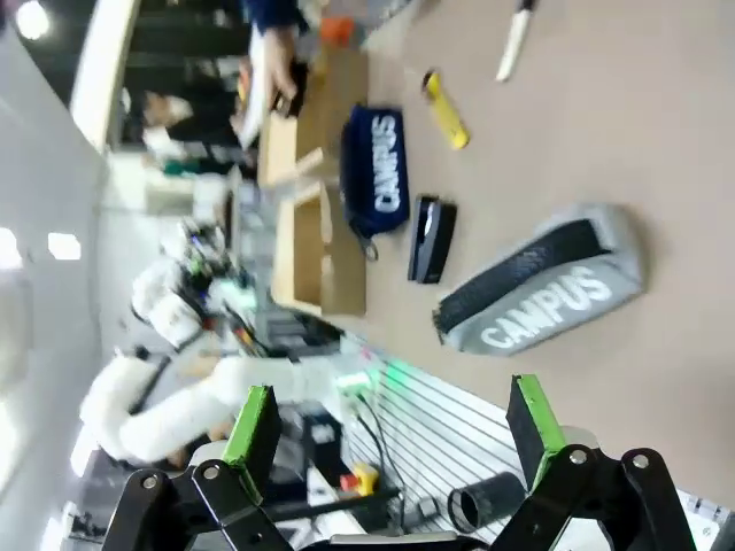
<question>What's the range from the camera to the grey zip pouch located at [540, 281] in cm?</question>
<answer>Approximately 31.7 cm.</answer>
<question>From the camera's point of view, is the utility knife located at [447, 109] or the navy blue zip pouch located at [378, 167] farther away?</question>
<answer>The navy blue zip pouch.</answer>
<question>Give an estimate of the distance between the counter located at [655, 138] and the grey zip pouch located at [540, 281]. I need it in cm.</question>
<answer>Approximately 16.3 cm.</answer>
